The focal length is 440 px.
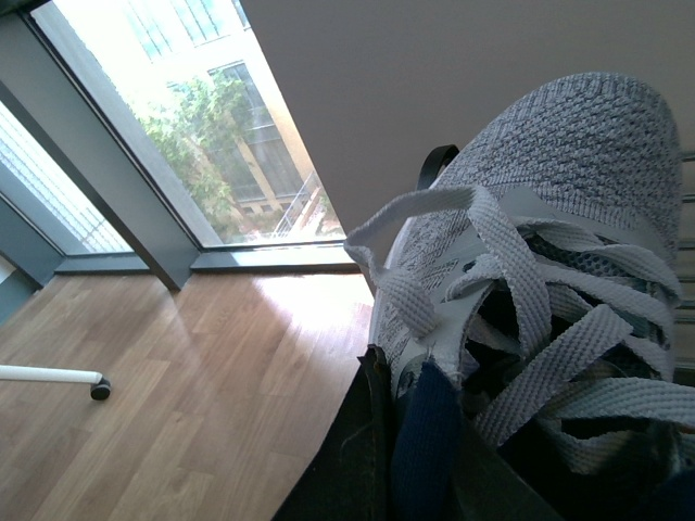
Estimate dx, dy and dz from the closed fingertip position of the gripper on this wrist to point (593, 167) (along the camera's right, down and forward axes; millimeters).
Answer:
(66, -52, 30)

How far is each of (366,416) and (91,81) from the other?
1.44m

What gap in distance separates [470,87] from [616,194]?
0.36 metres

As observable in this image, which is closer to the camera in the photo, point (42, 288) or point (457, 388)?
point (457, 388)

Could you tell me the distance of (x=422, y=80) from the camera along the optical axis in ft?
1.50

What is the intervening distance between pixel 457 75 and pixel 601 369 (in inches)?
16.27

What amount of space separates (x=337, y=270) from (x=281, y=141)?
41.7cm

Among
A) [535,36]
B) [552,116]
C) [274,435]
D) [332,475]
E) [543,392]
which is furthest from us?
[274,435]

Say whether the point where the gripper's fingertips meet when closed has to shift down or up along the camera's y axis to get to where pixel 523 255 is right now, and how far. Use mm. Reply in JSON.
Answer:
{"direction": "up", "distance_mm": 24}

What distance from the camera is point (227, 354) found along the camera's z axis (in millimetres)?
1241

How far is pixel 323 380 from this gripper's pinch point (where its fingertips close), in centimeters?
97.9

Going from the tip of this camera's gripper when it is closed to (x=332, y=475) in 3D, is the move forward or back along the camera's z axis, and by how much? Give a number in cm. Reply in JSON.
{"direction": "back", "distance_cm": 4.0}

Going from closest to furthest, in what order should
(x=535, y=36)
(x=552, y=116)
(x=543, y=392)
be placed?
(x=543, y=392) → (x=552, y=116) → (x=535, y=36)

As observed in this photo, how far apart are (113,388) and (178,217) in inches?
23.97

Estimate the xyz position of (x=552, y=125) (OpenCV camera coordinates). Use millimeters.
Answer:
(67, -47, 142)

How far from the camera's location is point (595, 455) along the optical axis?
92mm

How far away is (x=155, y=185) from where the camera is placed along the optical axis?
145.0 cm

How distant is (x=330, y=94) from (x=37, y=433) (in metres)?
1.36

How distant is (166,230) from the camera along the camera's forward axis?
154.8 cm

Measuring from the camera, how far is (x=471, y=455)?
66mm

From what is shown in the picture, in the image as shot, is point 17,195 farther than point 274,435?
Yes

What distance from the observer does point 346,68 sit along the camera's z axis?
473 millimetres

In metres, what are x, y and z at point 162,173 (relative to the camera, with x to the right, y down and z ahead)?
(-0.604, -0.305, 1.409)

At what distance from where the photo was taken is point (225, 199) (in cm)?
143.6

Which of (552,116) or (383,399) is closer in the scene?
(383,399)

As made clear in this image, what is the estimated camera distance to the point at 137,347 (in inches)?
56.20

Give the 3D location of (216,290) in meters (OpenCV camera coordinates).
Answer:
(-0.462, 0.084, 1.533)
